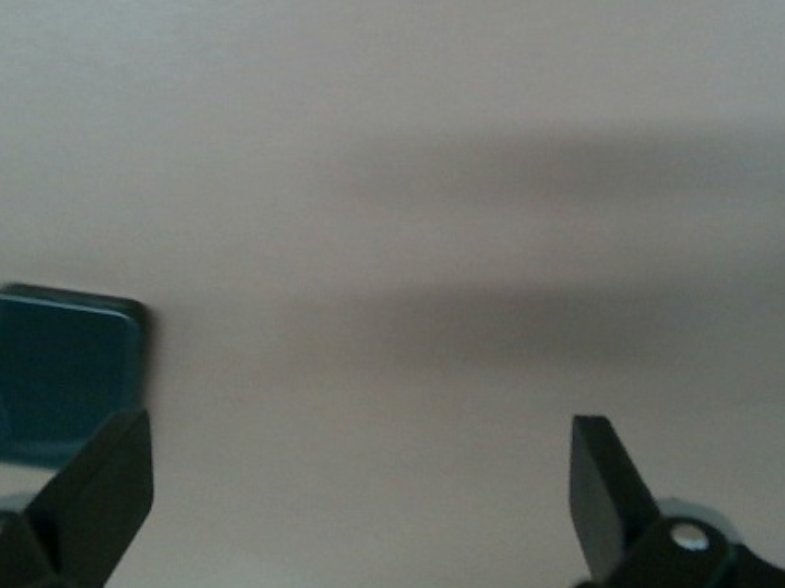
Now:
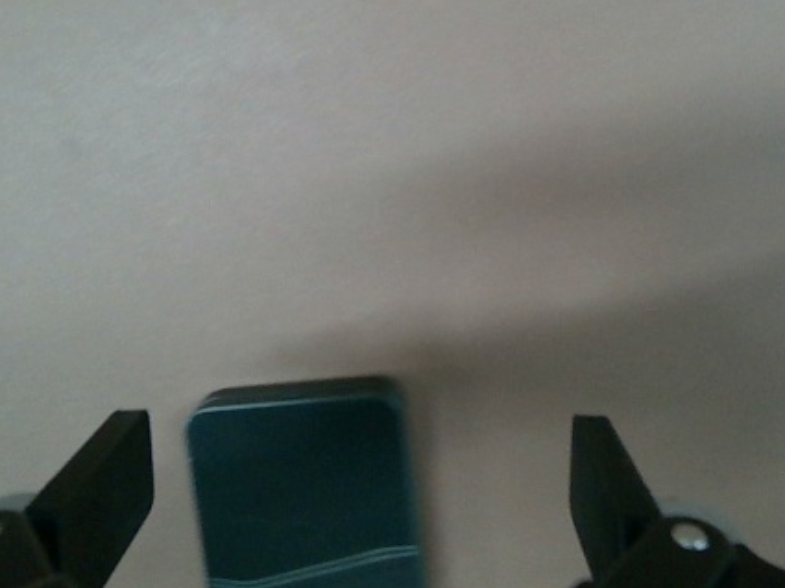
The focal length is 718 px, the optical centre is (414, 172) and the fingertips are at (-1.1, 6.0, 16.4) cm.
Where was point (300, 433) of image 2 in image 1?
[62, 329]
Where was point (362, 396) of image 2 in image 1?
[114, 313]
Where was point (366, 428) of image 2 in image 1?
[106, 336]
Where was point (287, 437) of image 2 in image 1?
[52, 330]
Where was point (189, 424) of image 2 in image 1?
out of view
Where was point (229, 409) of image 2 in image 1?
[16, 300]
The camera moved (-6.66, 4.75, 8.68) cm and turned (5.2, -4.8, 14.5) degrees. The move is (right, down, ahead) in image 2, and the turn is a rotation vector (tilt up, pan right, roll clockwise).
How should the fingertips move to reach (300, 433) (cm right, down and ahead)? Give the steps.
Same point in image 1: (62, 329)
Lens distortion: small
Without the rotation = (62, 329) rotated by (-5.2, 4.8, -14.5) degrees = (182, 468)
Disparity in x = 182 − 300 = -118 px
Pixels from centre = 182 − 414 = -232 px
Depth = (focal length × move right − pixels from centre × move ahead) / disparity = (718 × (-6.66) − (-232) × 8.68) / (-118) = (-4781.88 − (-2013.76)) / (-118) = -2768.12 / (-118) = 23.5 cm
Right of the camera = (x − centre x) × depth / focal length = (300 − 414) × 23.5 / 718 = -3.7 cm
Down from the camera = (y − centre y) × depth / focal length = (433 − 172) × 23.5 / 718 = 8.5 cm
Offset = (right, down, depth) − fingertips = (-3.7, 8.5, 23.5) − (-1.1, 6.0, 16.4) = (-2.6, 2.5, 7.1) cm
Would closing now pinch that exact spot? no
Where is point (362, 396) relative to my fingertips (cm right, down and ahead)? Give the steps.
Same point in image 1: (114, 313)
Lens distortion: small
Without the rotation = (114, 313) rotated by (-5.2, 4.8, -14.5) degrees = (227, 440)
Disparity in x = 227 − 362 = -135 px
Pixels from centre = 227 − 414 = -187 px
Depth = (focal length × move right − pixels from centre × move ahead) / disparity = (718 × (-6.66) − (-187) × 8.68) / (-135) = (-4781.88 − (-1623.16)) / (-135) = -3158.72 / (-135) = 23.4 cm
Right of the camera = (x − centre x) × depth / focal length = (362 − 414) × 23.4 / 718 = -1.7 cm
Down from the camera = (y − centre y) × depth / focal length = (396 − 172) × 23.4 / 718 = 7.3 cm
Offset = (right, down, depth) − fingertips = (-1.7, 7.3, 23.4) − (-1.1, 6.0, 16.4) = (-0.6, 1.3, 7.0) cm
Would closing now pinch that exact spot? no
